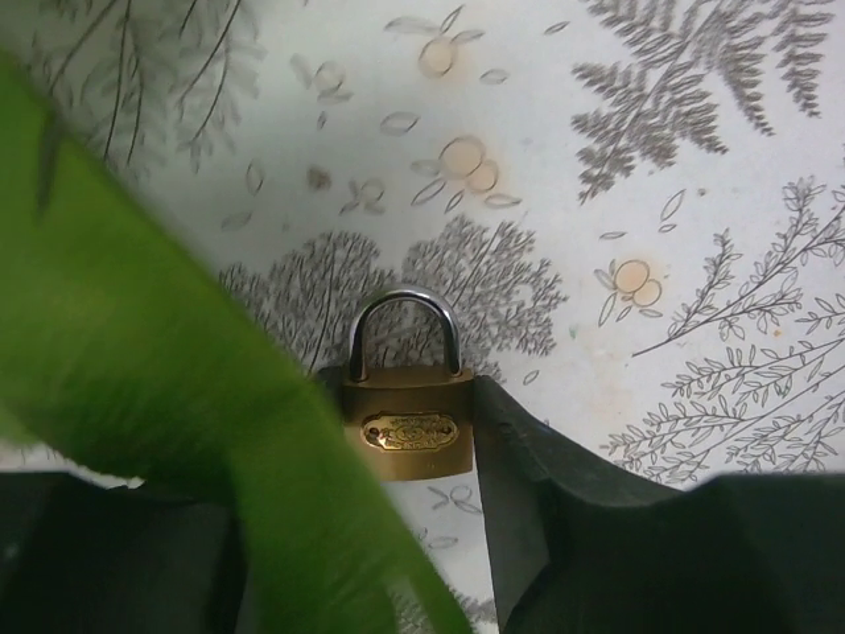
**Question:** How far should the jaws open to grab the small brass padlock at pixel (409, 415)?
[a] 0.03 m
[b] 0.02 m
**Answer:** a

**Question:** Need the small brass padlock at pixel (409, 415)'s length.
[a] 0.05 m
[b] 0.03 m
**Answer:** a

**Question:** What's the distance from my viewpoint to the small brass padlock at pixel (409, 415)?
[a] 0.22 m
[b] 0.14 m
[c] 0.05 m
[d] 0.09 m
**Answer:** b

